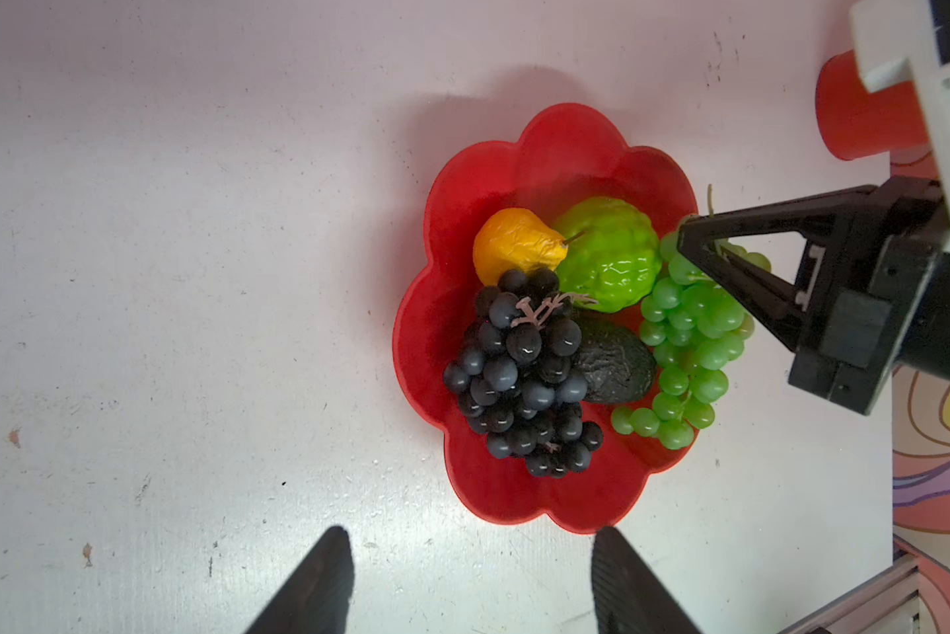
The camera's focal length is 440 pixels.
how far to the avocado from the fingertips
Report lengths in centimetres.
=> 21.6 cm
Check the distance from my fingertips to the red scalloped fruit bowl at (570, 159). Report lengths in centimetres.
=> 26.0 cm
how far is the hand from the yellow fruit at the finger tips
Report lengths in centimetres.
=> 18.8 cm
